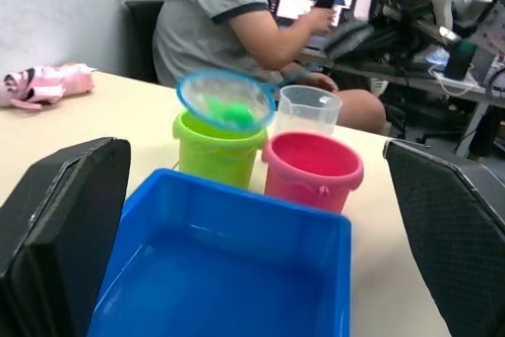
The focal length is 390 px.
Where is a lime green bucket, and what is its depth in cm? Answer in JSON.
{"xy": [219, 155], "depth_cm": 45.5}
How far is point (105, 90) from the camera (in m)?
0.831
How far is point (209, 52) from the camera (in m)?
1.068
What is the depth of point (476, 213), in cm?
6.6
